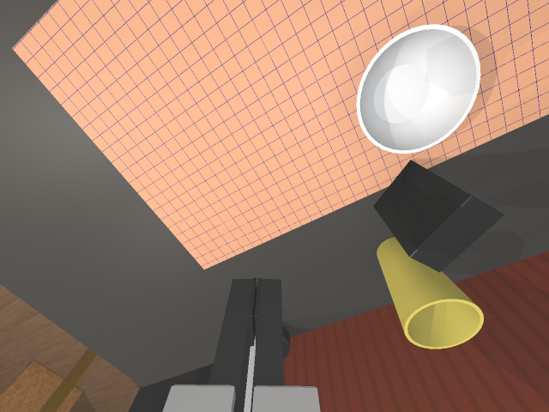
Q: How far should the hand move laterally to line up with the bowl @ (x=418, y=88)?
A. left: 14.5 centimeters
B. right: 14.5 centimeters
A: B
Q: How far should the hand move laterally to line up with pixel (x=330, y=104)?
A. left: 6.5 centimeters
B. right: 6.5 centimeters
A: B
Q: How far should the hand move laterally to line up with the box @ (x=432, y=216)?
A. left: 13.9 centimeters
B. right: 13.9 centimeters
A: B
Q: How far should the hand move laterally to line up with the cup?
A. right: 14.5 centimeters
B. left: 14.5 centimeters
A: A
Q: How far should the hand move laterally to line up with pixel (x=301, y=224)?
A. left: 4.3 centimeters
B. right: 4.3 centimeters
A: B
